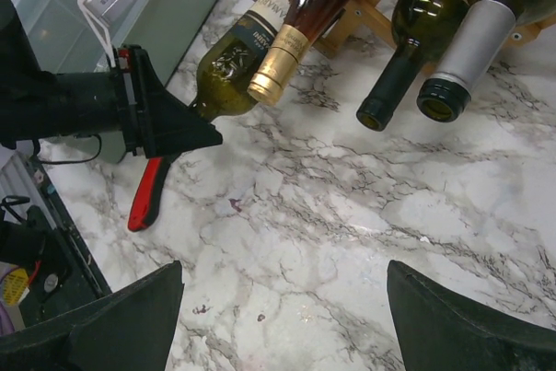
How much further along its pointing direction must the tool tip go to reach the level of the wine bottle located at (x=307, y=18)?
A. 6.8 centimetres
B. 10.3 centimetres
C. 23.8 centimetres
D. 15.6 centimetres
C
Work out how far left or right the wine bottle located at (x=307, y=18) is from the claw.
right 1.6 centimetres
